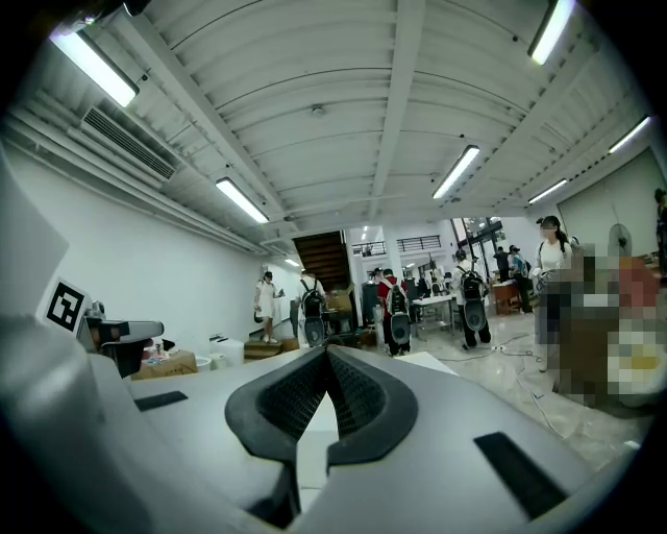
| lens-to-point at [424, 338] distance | 2.8 m. |
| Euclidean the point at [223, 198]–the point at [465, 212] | 5.3 m. |
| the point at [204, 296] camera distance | 2.4 m. |
